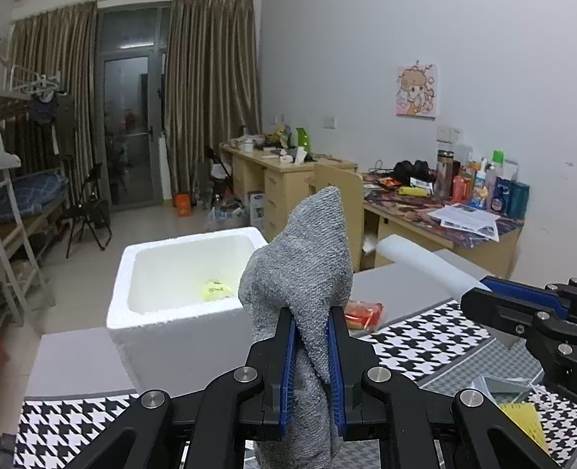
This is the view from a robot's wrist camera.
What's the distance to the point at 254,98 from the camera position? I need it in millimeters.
~3511 mm
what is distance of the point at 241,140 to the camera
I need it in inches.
~115.2 in
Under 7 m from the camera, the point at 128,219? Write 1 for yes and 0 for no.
1
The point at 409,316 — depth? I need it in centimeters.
~47.1 cm
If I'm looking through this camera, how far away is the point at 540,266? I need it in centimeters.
~94.1 cm
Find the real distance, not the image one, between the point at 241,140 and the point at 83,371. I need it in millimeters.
~2841 mm
